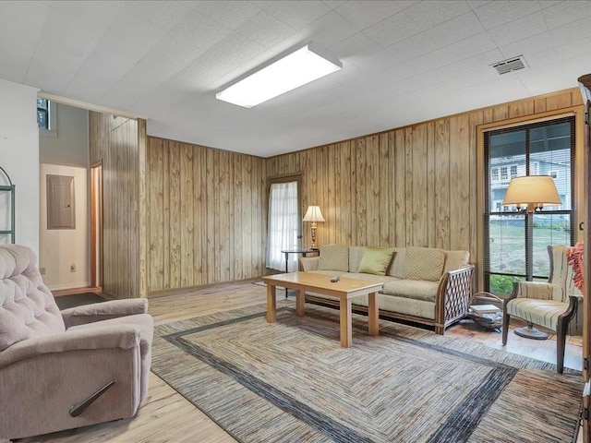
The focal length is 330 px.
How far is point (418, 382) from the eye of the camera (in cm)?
233

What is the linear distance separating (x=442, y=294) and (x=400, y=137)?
2.41m

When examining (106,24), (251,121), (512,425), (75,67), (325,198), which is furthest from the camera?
(325,198)

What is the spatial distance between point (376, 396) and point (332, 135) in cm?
390

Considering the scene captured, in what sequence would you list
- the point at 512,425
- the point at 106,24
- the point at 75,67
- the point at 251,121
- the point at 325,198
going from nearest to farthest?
the point at 512,425 → the point at 106,24 → the point at 75,67 → the point at 251,121 → the point at 325,198

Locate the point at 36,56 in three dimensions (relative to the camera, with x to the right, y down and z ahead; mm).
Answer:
(-2114, -1346, 2668)

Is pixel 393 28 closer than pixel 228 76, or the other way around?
pixel 393 28

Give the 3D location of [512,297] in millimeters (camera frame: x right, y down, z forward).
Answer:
(2026, 710, 3045)

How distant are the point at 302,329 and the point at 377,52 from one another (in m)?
2.72

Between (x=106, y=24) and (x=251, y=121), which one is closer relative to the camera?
(x=106, y=24)

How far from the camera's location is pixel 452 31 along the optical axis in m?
2.34

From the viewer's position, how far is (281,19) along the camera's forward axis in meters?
2.19

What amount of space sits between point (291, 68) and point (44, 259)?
5.65m

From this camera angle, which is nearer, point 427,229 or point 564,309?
point 564,309

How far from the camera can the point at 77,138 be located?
20.1ft

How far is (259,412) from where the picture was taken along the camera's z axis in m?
1.98

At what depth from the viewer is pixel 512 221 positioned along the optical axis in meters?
3.77

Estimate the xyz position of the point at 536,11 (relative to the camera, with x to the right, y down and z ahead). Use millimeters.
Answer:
(1551, -1355, 2107)

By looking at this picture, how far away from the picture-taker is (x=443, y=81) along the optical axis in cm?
317

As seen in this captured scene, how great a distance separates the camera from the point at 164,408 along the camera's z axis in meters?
2.04

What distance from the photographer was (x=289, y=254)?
637 cm

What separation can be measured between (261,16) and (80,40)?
1.41 metres

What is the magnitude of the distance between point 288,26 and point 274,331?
9.07 feet
